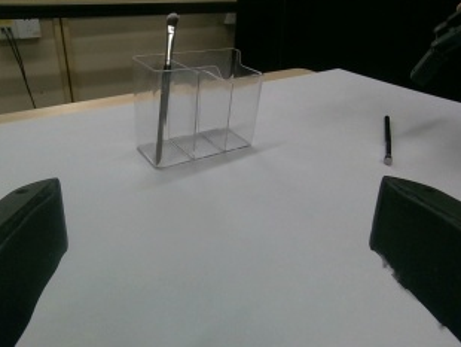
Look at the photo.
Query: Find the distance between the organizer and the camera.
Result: That's 309 millimetres.
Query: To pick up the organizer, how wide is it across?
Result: My estimate is 131 millimetres.
